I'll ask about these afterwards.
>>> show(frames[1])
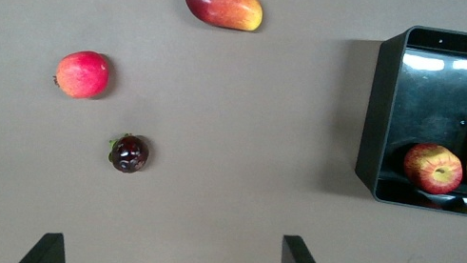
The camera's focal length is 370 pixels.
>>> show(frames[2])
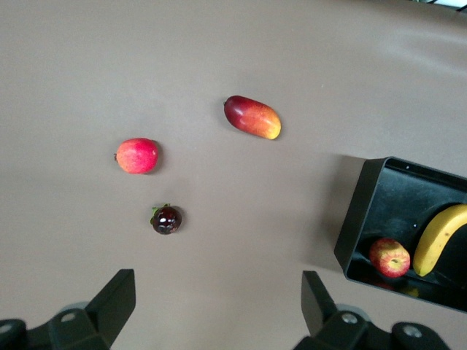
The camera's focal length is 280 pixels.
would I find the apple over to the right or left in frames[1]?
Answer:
right
